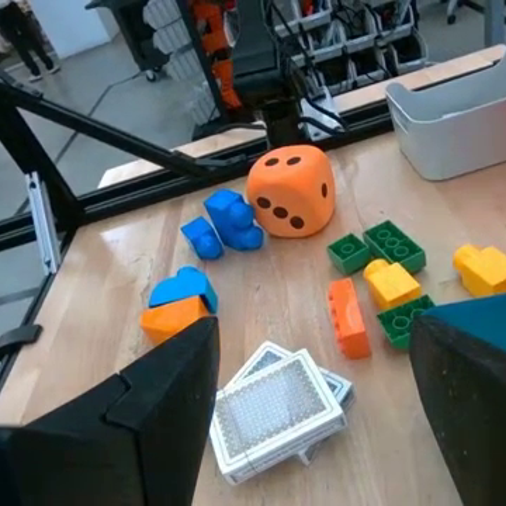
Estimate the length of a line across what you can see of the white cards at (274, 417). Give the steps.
True size ≈ 10.0 cm
Edge pixels: (221, 474), (321, 367)
Apparent size = √((321 − 221)² + (474 − 367)²) = 146 px
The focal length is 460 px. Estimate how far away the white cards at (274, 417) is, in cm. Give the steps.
Distance = focal length × true size / apparent size = 460 × 10.0 / 146 = 31.5 cm
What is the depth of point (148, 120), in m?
3.422
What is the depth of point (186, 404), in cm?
7.7
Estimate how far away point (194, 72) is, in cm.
261.9
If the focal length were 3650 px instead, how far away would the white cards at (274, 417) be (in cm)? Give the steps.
Distance = focal length × true size / apparent size = 3650 × 10.0 / 146 = 250.0 cm
